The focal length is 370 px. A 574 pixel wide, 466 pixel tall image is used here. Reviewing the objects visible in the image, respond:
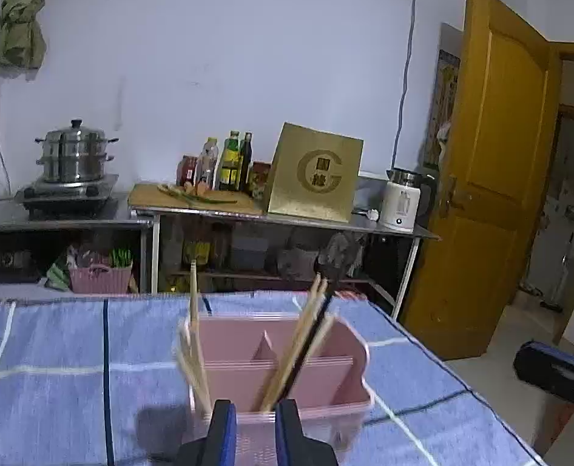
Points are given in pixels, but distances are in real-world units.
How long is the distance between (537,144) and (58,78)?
90.37 inches

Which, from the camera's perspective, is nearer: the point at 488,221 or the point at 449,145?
the point at 449,145

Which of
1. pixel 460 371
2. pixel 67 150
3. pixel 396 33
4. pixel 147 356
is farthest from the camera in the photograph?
pixel 460 371

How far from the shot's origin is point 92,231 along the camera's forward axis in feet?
3.806

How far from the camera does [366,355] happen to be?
0.296 meters

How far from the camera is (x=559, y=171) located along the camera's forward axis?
296.8 cm

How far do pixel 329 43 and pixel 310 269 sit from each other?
1071mm

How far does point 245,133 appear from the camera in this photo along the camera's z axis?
62.71 inches

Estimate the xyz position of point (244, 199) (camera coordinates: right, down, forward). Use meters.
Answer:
(-0.158, -0.126, 1.391)

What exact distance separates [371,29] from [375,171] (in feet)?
2.413

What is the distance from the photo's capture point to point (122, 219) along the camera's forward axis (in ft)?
3.533

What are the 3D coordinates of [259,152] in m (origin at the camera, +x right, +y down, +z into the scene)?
(-0.118, -0.362, 1.640)

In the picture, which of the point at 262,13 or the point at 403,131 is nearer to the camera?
the point at 262,13

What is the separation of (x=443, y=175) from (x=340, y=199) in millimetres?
556

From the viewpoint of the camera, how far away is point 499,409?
152.6 cm

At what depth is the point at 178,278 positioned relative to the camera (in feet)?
5.122

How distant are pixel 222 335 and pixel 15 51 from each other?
1.547m

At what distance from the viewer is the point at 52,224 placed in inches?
38.98

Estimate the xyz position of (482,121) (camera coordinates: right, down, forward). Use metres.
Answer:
(0.882, -0.549, 1.487)

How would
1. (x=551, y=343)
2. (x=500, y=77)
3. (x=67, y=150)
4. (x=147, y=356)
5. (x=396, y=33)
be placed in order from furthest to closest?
(x=551, y=343) → (x=396, y=33) → (x=500, y=77) → (x=67, y=150) → (x=147, y=356)

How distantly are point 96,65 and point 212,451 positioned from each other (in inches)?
65.13

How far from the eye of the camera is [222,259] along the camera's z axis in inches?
62.26

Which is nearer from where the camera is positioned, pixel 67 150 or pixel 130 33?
pixel 67 150
